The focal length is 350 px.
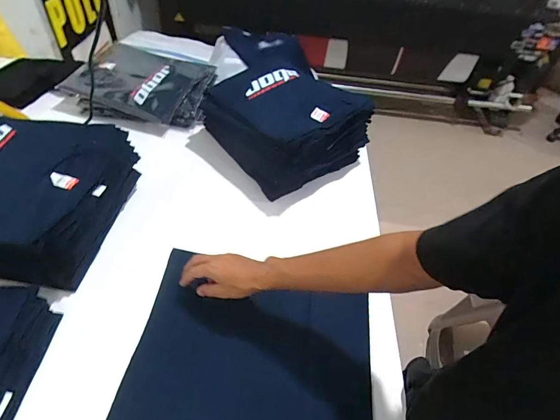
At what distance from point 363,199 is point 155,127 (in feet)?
2.010

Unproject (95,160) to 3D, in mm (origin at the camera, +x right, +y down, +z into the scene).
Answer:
(-352, -95, 651)

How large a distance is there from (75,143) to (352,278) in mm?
562

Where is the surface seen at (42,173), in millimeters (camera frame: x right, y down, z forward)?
(-432, -66, 617)

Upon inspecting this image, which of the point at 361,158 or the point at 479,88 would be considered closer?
the point at 361,158

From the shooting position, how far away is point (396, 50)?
6.840 ft

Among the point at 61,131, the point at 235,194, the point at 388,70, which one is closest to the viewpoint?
the point at 61,131

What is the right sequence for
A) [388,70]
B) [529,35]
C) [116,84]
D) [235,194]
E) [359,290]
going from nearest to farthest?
[359,290] → [235,194] → [116,84] → [529,35] → [388,70]

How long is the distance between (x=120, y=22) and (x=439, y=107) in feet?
7.298

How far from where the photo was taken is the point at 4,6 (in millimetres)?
1437

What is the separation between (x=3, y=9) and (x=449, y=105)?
2497 millimetres

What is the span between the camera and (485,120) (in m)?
2.471

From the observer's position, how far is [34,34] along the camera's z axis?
1526 mm

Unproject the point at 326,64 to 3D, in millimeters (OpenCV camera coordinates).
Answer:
(301, -967, 2358)

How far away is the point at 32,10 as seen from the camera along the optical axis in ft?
4.810

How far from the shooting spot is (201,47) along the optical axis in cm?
139.3

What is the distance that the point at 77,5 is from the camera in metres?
1.770

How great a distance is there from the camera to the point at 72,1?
1732mm

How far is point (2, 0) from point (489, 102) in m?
2.726

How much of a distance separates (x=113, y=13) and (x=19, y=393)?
8.179 feet

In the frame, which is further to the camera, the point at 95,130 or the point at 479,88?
the point at 479,88

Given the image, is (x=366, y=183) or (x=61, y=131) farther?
(x=366, y=183)

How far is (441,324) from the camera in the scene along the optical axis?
5.120ft
